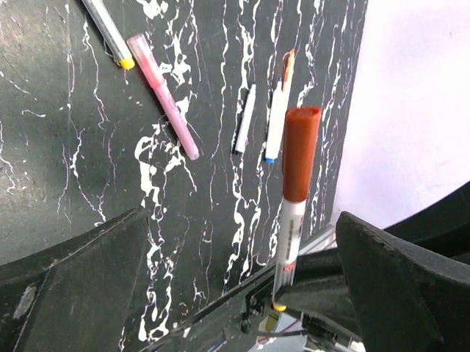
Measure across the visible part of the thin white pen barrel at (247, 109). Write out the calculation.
Actual span: about 7.9 cm
Opposite edges: (238, 152), (253, 84)
Span in the image = sqrt((253 - 238)^2 + (152 - 84)^2) = 70 px
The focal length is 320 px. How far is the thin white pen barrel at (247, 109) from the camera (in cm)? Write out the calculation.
Distance from the camera = focal length * actual span / span in the image = 320 * 7.9 / 70 = 36.1 cm
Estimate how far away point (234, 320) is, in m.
0.462
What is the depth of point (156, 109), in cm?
26.6
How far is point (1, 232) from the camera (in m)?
0.191
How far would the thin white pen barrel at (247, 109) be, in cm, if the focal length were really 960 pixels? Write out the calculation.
Distance from the camera = focal length * actual span / span in the image = 960 * 7.9 / 70 = 108.3 cm
